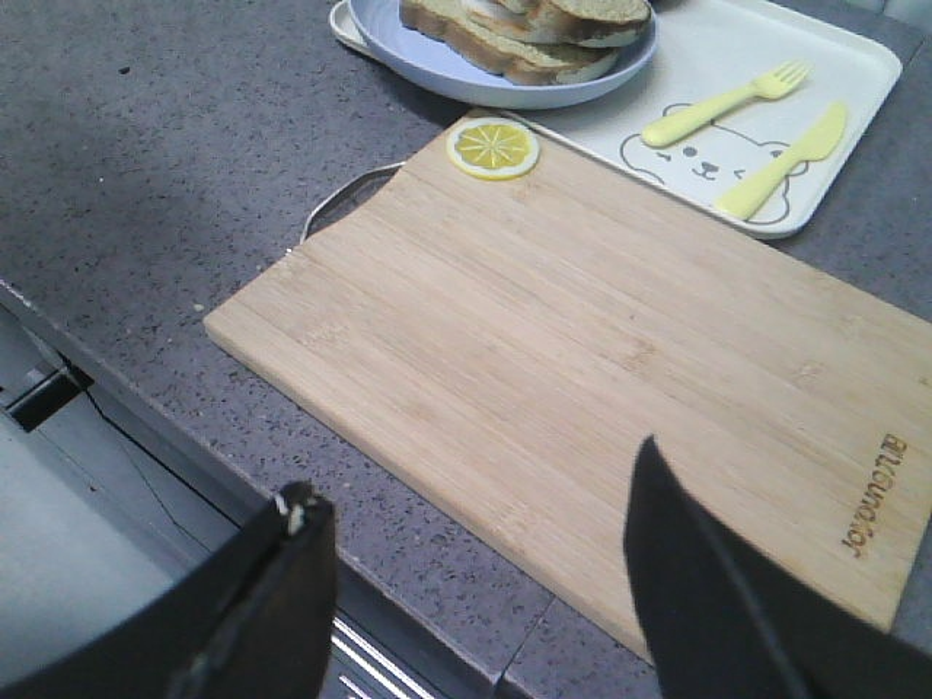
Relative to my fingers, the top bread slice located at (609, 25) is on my right.
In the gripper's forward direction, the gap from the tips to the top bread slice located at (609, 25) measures 42 cm.
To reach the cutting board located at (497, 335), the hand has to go right.
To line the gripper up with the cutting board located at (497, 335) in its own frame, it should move 1 cm right and 6 cm down.
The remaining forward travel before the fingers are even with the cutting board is 25 cm.
